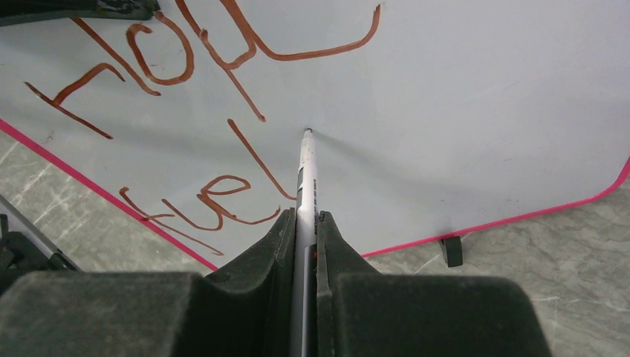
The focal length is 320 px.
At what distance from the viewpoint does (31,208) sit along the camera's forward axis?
46.3 centimetres

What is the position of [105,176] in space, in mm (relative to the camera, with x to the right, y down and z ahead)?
(-132, 0, 197)

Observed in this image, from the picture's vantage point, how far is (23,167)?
1.582ft

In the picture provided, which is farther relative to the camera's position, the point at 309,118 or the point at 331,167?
the point at 331,167

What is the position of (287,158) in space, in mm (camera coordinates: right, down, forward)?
(-21, -11, 202)

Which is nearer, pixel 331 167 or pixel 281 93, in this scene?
pixel 281 93

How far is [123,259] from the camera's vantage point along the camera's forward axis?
403 mm

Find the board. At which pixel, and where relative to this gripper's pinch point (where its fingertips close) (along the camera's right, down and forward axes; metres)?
(475, 111), offset (0.095, -0.056, 0.035)

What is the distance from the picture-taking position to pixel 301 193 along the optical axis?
5.84 inches

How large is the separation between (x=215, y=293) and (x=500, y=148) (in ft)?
0.704

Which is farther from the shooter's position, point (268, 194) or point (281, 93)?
point (268, 194)

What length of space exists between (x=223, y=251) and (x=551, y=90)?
0.856 ft

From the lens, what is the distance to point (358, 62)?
0.156 meters

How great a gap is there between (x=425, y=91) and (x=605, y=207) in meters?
0.231

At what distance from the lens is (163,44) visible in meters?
0.141

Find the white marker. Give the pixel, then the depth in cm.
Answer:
(306, 171), 15.7 cm

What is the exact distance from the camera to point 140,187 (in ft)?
0.678

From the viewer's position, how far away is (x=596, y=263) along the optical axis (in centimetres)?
27.2

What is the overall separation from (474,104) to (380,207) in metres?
0.102
